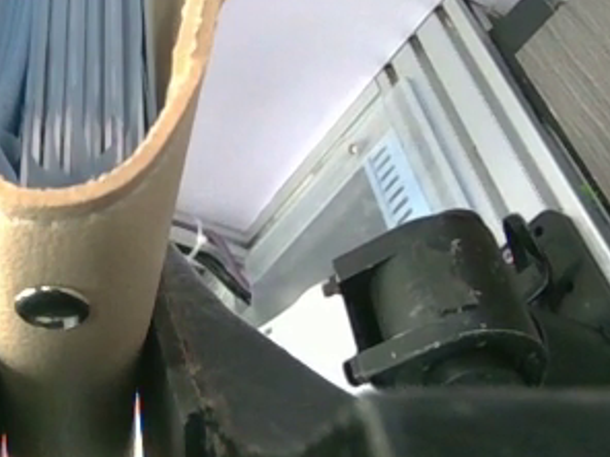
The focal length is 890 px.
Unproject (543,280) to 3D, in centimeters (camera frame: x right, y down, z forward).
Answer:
(12.2, 2.6, 52.7)

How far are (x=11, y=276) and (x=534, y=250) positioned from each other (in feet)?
1.58

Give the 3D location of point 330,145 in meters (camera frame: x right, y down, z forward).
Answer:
(0.018, -0.070, 0.758)

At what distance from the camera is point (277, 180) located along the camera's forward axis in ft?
2.63

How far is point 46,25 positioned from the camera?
3.29 inches

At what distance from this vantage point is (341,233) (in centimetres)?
71.3

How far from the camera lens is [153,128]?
7.7 cm

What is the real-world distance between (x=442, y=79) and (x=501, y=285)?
0.943ft

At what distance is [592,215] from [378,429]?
1.680 ft

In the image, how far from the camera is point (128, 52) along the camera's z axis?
85mm

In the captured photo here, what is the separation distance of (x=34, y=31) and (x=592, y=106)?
50.7cm

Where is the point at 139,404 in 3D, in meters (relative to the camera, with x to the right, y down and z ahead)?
(-0.023, 0.025, 0.125)

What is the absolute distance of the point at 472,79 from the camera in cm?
63.9

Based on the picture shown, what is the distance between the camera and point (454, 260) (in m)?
0.41

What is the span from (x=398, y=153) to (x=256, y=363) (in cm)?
59.9

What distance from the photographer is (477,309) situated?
0.40m

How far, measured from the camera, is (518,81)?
24.57 inches

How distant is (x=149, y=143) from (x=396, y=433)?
0.04 meters
